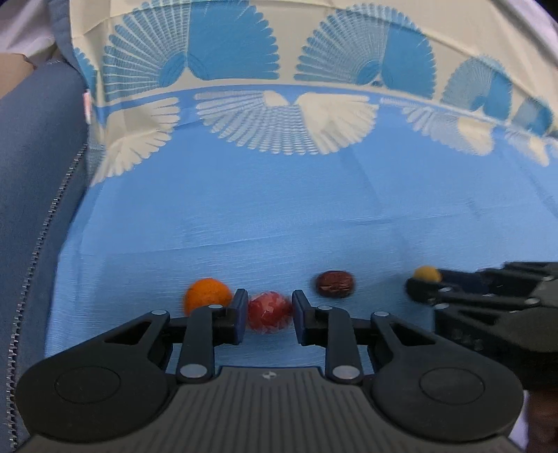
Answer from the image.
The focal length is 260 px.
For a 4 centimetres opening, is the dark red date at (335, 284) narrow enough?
Yes.

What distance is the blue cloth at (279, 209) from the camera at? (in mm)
251 millimetres.

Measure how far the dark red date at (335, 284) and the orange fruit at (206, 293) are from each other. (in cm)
9.7 centimetres.

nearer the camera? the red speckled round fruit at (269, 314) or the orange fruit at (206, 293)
The red speckled round fruit.

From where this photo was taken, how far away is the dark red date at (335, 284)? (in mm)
195 millimetres.

